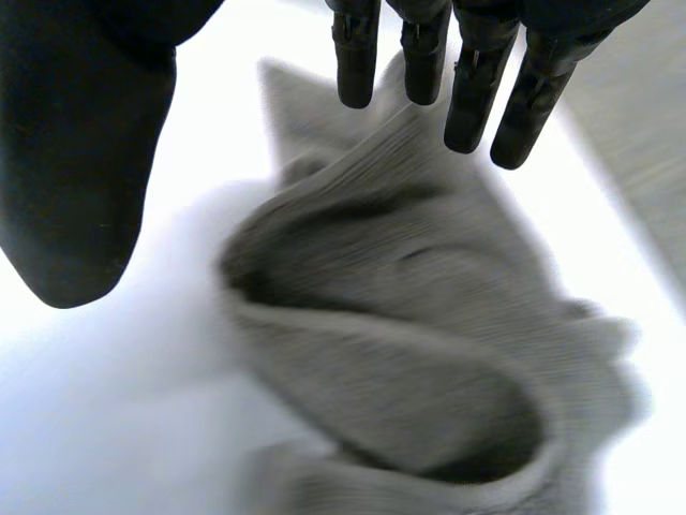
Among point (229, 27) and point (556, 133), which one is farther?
point (556, 133)

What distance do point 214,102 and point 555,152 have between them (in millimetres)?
450

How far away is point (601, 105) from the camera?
1.917 ft

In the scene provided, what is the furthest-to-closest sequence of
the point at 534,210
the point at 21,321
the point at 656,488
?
the point at 534,210
the point at 656,488
the point at 21,321

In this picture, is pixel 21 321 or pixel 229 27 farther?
pixel 229 27

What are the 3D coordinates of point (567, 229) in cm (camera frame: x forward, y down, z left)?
(48.2, -2.9, -26.2)

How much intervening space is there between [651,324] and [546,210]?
177 mm

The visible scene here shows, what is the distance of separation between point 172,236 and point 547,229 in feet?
1.25

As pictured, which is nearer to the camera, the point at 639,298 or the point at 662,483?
the point at 662,483

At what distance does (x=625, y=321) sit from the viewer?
1.453 ft

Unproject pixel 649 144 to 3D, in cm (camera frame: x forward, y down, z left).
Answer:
(54.6, -14.3, -40.4)

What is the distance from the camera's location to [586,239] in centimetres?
49.4

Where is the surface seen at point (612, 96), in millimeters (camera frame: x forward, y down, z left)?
(573, -216, -375)

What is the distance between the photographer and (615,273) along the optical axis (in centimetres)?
49.2

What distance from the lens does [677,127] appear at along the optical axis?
1.709 ft

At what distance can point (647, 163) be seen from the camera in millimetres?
549

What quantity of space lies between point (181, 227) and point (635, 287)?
51.3 cm

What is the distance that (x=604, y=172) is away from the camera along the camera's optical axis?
0.59m

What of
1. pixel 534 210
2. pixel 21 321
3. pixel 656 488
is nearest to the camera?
pixel 21 321

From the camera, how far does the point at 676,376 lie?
453 mm

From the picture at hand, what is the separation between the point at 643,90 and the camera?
1.787 ft

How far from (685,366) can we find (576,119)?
35.5cm

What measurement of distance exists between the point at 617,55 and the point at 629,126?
0.10 meters
